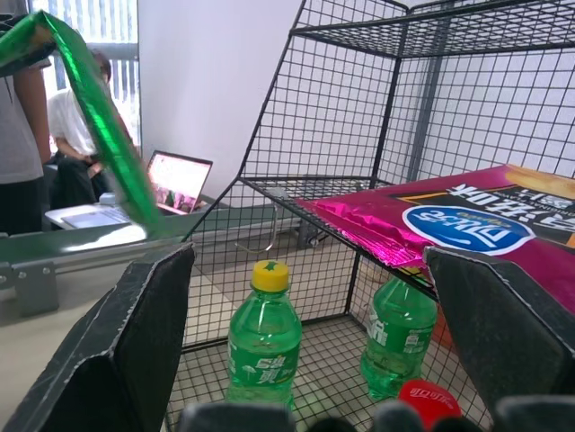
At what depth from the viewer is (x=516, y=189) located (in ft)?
0.67

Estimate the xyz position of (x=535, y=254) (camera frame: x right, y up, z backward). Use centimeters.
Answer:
(9.9, -1.5, -13.8)

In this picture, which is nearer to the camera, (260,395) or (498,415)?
(498,415)

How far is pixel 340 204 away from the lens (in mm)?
193

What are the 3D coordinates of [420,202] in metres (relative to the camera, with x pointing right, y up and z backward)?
(0.073, 0.007, -0.191)

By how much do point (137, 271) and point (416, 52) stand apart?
37.8cm

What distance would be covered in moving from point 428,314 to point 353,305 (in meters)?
0.20

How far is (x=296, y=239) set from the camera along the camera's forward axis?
689mm

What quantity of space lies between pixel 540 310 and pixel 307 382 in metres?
0.35

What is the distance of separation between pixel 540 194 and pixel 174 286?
20.6cm

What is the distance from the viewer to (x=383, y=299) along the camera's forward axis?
0.33 metres

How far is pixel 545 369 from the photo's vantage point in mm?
61

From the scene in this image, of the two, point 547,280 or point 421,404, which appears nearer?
point 547,280

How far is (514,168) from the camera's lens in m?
0.24

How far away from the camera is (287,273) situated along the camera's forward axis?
0.28 metres

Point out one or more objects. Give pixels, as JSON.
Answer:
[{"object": "laptop", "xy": [175, 180]}]

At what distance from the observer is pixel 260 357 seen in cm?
27.1

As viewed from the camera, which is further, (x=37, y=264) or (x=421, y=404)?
(x=37, y=264)
